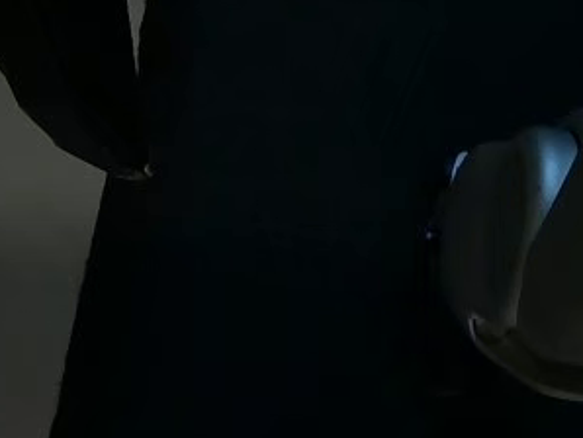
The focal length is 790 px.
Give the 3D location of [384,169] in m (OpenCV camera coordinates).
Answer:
(0.072, -0.039, 0.616)

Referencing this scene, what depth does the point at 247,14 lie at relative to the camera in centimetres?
62.3

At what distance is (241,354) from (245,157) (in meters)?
0.151

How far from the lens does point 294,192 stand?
616 mm

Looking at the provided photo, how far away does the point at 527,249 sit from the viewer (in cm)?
26.5

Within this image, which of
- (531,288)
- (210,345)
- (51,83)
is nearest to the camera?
(51,83)

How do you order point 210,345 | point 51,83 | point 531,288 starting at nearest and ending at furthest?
point 51,83
point 531,288
point 210,345

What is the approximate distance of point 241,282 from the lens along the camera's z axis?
0.599m

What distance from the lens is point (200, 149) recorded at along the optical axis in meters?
0.618

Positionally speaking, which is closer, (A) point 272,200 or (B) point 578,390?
(B) point 578,390

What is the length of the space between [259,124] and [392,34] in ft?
0.410

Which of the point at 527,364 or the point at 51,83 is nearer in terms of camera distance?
the point at 51,83

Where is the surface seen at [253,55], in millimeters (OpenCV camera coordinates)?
(-29, -126, 616)

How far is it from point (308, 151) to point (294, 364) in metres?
0.164

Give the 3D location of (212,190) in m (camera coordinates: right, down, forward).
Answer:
(-0.061, -0.022, 0.615)

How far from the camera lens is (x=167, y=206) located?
0.610m

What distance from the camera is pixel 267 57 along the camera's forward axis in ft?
2.020

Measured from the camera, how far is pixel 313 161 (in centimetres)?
61.7

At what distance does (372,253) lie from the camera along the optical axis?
23.67 inches

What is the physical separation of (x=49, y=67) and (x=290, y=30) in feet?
1.797

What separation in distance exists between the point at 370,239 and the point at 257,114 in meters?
0.130

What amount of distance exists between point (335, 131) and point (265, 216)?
8.5cm

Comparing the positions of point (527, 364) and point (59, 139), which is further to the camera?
point (527, 364)
